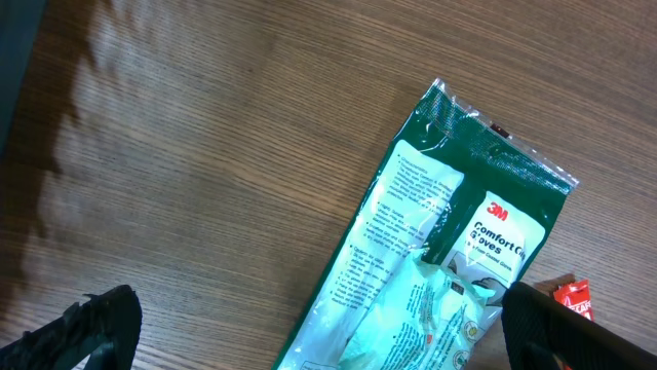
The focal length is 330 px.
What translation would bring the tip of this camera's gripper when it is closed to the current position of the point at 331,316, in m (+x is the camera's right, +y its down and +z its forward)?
(0.002, 0.051, 0.121)

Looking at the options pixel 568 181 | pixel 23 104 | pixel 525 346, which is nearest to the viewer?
pixel 525 346

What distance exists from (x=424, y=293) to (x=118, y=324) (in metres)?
0.167

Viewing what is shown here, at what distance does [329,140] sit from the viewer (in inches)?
9.04

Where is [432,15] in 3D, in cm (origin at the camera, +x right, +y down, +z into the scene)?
(7.4, -12.1, 23.6)

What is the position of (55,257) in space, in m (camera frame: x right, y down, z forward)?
(-0.175, 0.046, 0.211)

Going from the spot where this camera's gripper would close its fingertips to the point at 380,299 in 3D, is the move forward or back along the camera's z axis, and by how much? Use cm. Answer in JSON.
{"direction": "forward", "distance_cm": 11.8}

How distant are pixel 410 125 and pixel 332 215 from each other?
0.081 meters

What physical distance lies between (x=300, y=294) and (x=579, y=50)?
0.278m

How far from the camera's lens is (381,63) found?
232 millimetres

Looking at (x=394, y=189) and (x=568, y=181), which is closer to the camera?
(x=394, y=189)

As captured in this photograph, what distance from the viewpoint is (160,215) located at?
0.218m

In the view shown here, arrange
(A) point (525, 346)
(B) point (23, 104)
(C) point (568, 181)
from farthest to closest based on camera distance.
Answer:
(C) point (568, 181)
(B) point (23, 104)
(A) point (525, 346)

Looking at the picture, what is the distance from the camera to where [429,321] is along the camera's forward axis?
0.200 meters

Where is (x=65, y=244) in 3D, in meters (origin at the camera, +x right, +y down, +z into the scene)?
(-0.169, 0.037, 0.211)

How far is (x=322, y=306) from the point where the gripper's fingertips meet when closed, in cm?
12.9

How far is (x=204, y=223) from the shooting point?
0.222 meters

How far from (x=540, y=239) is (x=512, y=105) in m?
0.101

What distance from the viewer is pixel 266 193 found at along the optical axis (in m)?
0.226

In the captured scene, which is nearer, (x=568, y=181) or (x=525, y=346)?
(x=525, y=346)

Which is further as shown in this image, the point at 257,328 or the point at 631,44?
the point at 631,44

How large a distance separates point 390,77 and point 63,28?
0.697ft

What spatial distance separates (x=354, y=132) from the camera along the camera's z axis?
0.232 meters

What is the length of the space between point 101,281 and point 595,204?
14.33 inches

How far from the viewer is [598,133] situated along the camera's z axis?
257 mm

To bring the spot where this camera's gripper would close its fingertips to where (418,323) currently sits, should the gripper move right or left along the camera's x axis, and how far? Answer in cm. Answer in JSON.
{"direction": "right", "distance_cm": 5.4}

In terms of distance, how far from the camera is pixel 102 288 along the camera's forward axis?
21.5 cm
